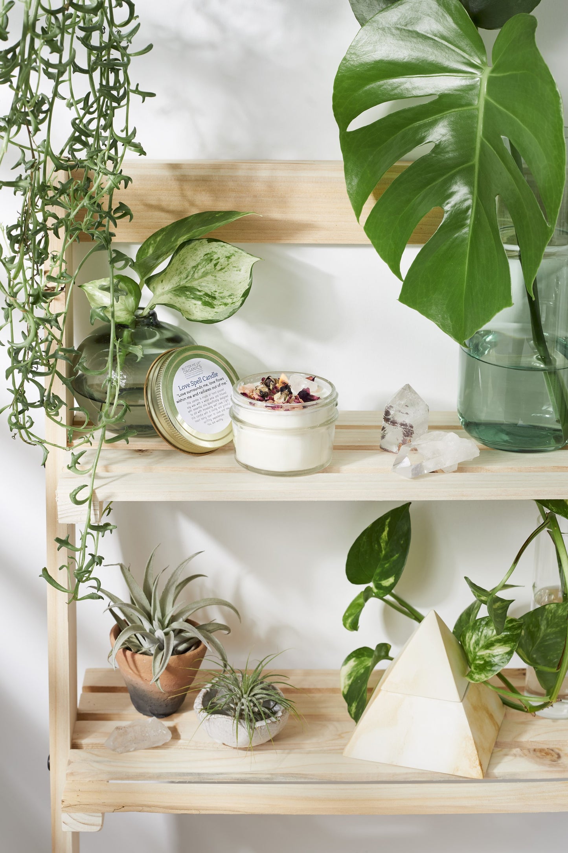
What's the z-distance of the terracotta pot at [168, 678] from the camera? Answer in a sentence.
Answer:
From where the picture was taken, the terracotta pot at [168, 678] is about 82.3 centimetres away.
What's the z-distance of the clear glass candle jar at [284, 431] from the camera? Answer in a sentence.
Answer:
From where the picture was taken, the clear glass candle jar at [284, 431] is about 72.0 centimetres away.
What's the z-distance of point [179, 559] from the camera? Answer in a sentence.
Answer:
From where the picture was taken, point [179, 559] is about 89.9 centimetres away.
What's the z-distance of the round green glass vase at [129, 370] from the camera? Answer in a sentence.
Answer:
From where the picture was taken, the round green glass vase at [129, 370] is about 76.6 centimetres away.
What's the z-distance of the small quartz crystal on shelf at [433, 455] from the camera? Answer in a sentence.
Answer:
From where the picture was taken, the small quartz crystal on shelf at [433, 455] is about 75.0 centimetres away.
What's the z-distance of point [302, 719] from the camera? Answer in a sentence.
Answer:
From where the picture was taken, point [302, 719] is about 85.2 centimetres away.
